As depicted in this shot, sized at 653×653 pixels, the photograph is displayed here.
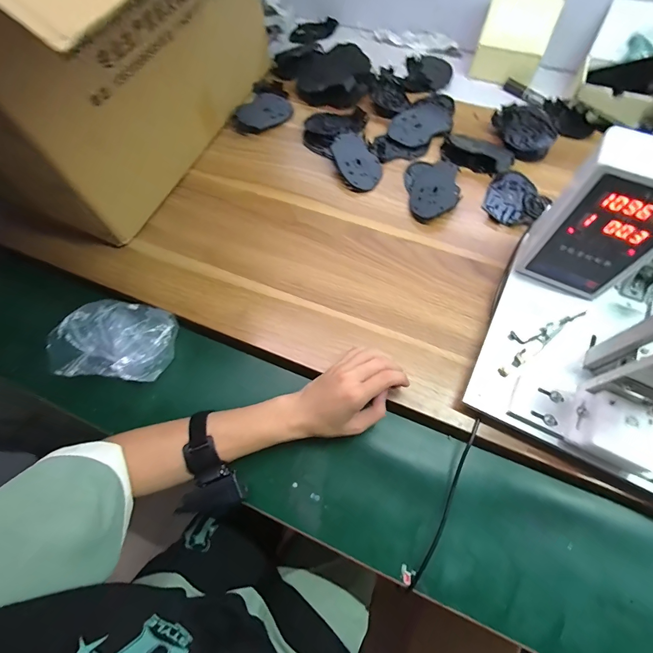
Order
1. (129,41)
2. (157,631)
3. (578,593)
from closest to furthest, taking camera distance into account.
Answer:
1. (157,631)
2. (578,593)
3. (129,41)

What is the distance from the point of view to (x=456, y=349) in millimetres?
461

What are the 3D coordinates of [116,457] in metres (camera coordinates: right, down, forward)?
(-0.225, 0.140, 0.371)

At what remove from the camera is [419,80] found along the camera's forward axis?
0.730 m

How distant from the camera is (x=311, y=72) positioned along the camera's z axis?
27.45 inches

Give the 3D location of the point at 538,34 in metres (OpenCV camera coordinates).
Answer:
(0.397, -0.547, 0.649)

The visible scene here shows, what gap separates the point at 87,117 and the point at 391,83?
54.0 centimetres

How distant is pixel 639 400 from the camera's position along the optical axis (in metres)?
0.374

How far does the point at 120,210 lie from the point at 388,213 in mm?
471

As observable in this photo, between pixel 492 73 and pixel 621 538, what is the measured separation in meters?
0.814

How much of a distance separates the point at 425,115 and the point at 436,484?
61.6cm

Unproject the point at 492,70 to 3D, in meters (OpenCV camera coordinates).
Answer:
(0.335, -0.515, 0.699)

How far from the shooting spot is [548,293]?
46.8 centimetres

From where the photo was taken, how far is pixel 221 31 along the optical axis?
1.832 ft

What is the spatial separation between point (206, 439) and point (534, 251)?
46.3 centimetres

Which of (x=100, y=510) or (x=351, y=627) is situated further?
(x=351, y=627)

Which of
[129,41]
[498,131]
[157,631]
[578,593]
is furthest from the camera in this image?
[498,131]

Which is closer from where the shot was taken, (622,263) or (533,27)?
(622,263)

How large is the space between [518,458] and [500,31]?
0.760 m

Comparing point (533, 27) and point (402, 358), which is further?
point (533, 27)

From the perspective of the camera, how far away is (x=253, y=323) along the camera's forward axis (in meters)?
0.492

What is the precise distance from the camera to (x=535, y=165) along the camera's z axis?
1.928ft

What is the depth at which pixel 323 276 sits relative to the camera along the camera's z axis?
0.523 m
